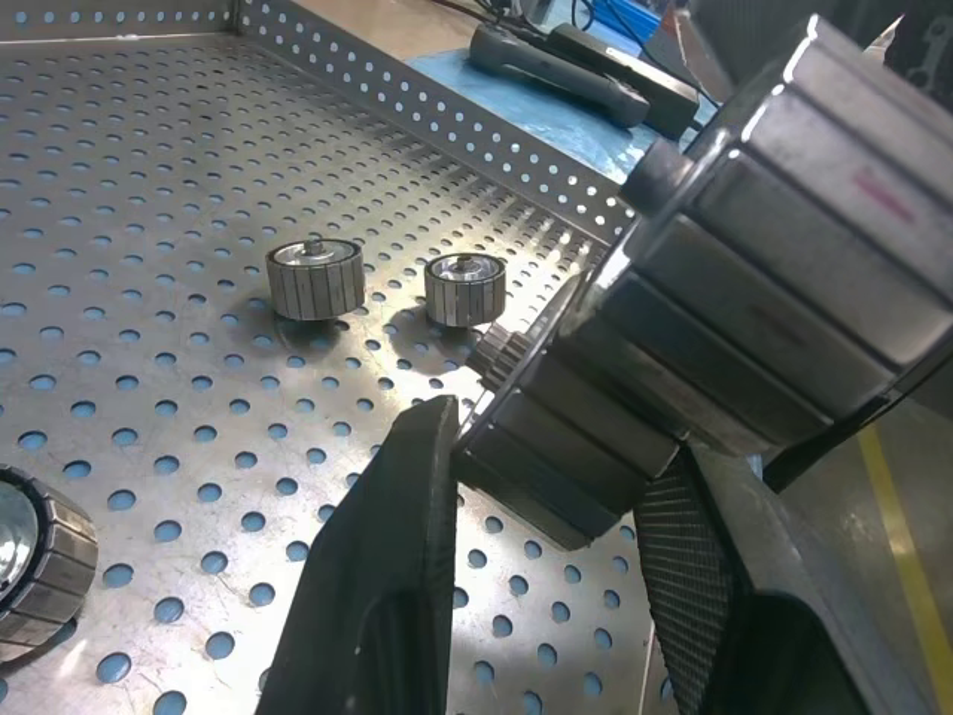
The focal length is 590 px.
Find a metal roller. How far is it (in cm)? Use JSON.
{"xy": [316, 274], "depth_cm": 20.0}
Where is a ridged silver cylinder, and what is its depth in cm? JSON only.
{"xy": [465, 283], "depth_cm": 22.9}
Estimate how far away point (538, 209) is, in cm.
37.8
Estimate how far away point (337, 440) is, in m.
0.187
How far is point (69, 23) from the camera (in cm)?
31.8
